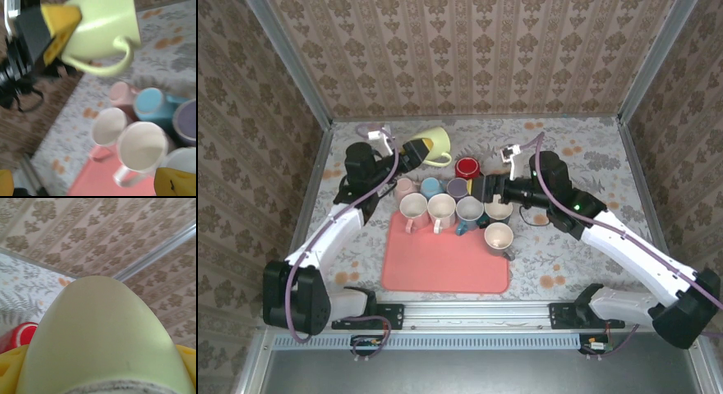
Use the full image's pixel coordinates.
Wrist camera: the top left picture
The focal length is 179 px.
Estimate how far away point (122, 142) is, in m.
0.316
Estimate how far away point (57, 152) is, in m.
0.609
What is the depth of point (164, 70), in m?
0.462
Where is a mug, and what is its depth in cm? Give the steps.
Location: (104, 26)
Endpoints: (70, 38), (140, 38)
Apparent size = 140 - 70 = 70 px
True size ~ 7.3 cm
Distance = focal length * true size / apparent size = 179 * 7.3 / 70 = 18.7 cm
